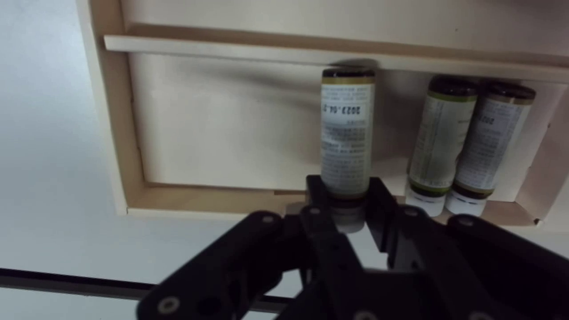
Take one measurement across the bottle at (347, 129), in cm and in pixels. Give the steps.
True size ~ 2.3 cm
Opposite edges: (321, 127), (372, 131)
Size in pixels = sqrt((372 - 321)**2 + (131 - 127)**2) = 51 px
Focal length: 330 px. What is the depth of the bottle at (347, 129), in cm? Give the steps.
Depth = focal length * true size / size in pixels = 330 * 2.3 / 51 = 14.9 cm
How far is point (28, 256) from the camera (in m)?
0.227
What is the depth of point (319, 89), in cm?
18.1
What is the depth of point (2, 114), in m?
0.180
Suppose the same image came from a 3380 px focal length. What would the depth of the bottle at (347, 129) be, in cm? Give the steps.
Depth = focal length * true size / size in pixels = 3380 * 2.3 / 51 = 152.4 cm
